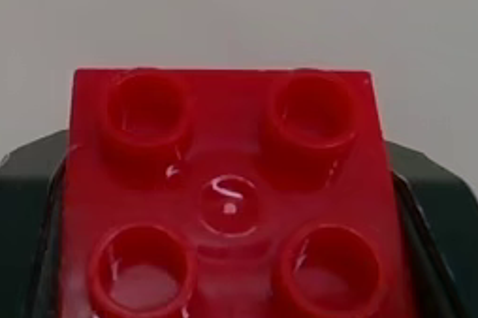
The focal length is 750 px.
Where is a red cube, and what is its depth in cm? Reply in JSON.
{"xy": [236, 296], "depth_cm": 6.6}
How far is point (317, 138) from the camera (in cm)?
7.2
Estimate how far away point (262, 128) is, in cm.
7.4
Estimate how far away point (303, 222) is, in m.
0.069
